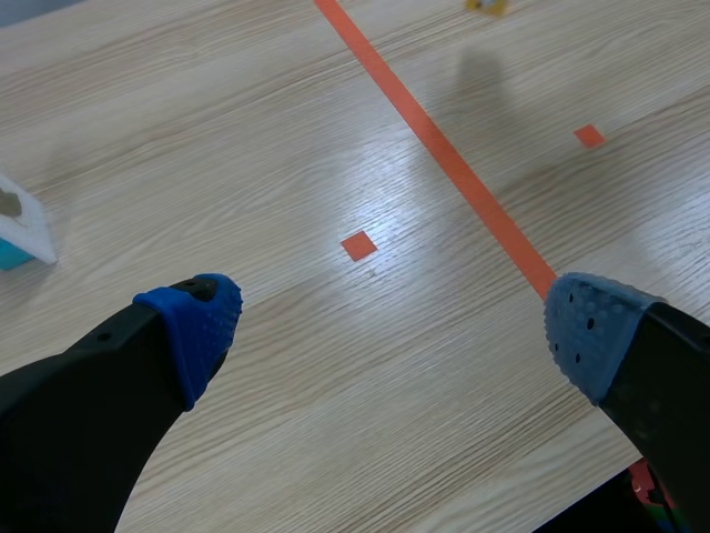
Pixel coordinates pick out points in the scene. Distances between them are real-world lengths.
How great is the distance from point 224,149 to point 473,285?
0.23 meters

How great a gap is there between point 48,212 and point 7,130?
104 mm

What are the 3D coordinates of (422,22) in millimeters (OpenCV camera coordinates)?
(61, -242, 416)

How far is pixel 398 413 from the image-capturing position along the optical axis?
283mm

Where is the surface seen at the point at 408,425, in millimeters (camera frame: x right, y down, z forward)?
(32, 97, 280)

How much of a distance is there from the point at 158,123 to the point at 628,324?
399mm

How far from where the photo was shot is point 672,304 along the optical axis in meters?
0.30

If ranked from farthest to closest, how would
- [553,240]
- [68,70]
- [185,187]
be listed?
[68,70], [185,187], [553,240]

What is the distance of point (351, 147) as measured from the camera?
0.36 meters

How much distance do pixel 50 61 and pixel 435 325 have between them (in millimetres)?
437

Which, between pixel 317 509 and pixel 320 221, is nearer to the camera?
pixel 317 509

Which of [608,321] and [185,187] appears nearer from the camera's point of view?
[608,321]

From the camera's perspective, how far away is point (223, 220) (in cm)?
34.1

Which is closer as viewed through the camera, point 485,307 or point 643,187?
point 485,307

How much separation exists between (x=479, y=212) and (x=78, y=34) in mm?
425

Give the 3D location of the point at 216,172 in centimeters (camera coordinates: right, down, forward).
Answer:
(-11.7, -8.4, 35.8)

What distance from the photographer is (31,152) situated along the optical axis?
1.222 feet

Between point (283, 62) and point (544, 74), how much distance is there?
237 mm

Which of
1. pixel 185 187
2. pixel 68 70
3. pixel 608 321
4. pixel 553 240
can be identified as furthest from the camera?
pixel 68 70

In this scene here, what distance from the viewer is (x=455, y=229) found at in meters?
0.33

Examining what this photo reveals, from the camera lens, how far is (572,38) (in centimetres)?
40.3

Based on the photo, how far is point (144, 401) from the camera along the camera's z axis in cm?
8.5

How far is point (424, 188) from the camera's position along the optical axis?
1.135 feet
